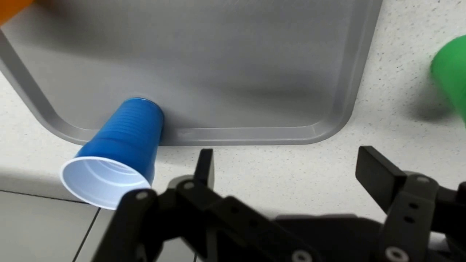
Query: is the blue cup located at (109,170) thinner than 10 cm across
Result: yes
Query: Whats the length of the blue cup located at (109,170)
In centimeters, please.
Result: 13.4 cm
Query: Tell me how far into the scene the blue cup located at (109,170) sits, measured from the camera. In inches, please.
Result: 12.5 in
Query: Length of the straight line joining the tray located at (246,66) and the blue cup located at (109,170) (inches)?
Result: 8.1 in
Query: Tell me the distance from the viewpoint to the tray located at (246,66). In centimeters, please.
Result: 30.7 cm
